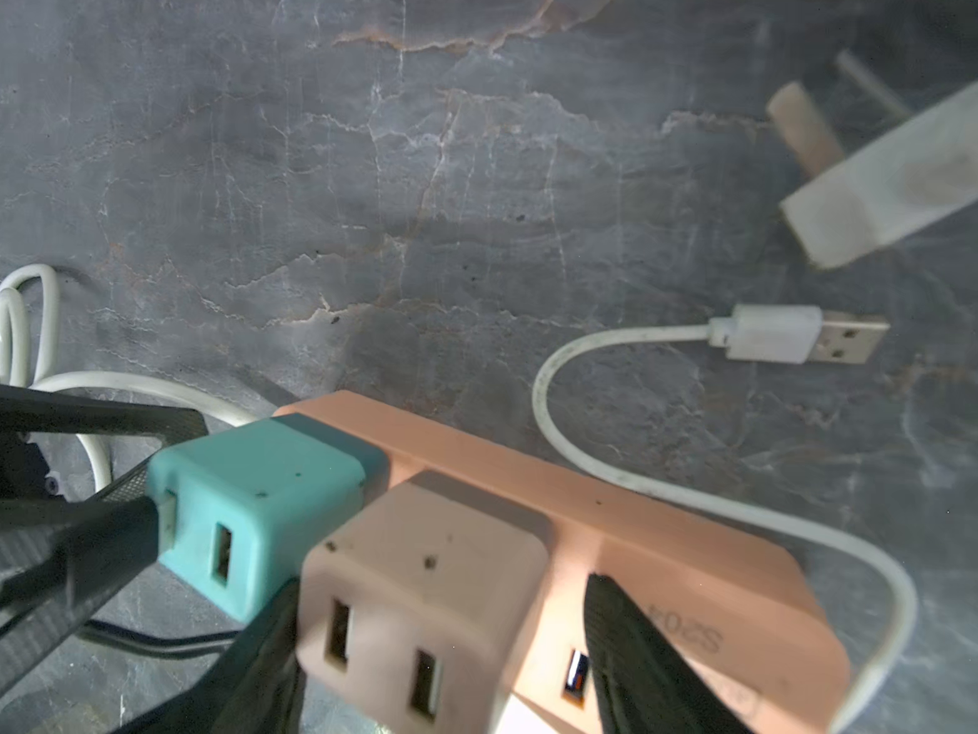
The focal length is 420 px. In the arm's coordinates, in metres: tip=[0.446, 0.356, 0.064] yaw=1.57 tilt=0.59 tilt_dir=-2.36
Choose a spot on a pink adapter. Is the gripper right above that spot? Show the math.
Pink adapter: pixel (429, 569)
Going straight down, the gripper lands at: (456, 596)
Gap right in the image: about 0.003 m
Gap up in the image: about 0.015 m
Image right, in the arm's axes = (cos(yaw), sin(yaw)) = (cos(1.57), sin(1.57)) = (0.001, 1.000)
Image up, in the arm's axes = (-sin(yaw), cos(yaw)) = (-1.000, 0.001)
Move = gap right * image right + gap up * image up = 0.003 * (0.001, 1.000) + 0.015 * (-1.000, 0.001) = (-0.015, 0.003) m
New position = tip + move = (0.446, 0.356) + (-0.015, 0.003) = (0.431, 0.359) m
Distance to move = sqrt((-0.015)^2 + 0.003^2) = 0.015 m
Lined up (within 0.02 m)? 0.015 < 0.02, so yes
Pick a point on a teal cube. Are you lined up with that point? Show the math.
Teal cube: pixel (261, 504)
Going straight down, the gripper lands at: (456, 596)
Gap right in the image: about -0.036 m
Gap up in the image: about 0.021 m
Image right, in the arm's axes = (cos(yaw), sin(yaw)) = (cos(1.57), sin(1.57)) = (0.001, 1.000)
Image up, in the arm's axes = (-sin(yaw), cos(yaw)) = (-1.000, 0.001)
Move = gap right * image right + gap up * image up = -0.036 * (0.001, 1.000) + 0.021 * (-1.000, 0.001) = (-0.021, -0.036) m
New position = tip + move = (0.446, 0.356) + (-0.021, -0.036) = (0.425, 0.320) m
Distance to move = sqrt((-0.021)^2 + (-0.036)^2) = 0.042 m
Lined up (within 0.02 m)? 0.042 >= 0.02, so no
